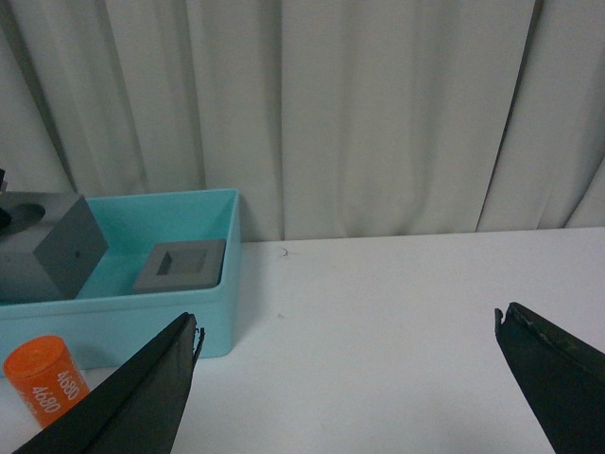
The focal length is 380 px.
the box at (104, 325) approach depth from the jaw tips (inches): 7.8
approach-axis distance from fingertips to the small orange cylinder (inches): 5.3
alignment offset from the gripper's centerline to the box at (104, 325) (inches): 8.1 left / 7.8 down
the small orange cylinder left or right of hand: left
